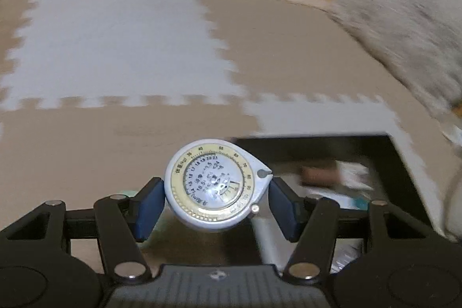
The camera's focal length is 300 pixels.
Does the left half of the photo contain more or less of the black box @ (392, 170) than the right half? less
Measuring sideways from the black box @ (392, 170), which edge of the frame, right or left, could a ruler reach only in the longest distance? left
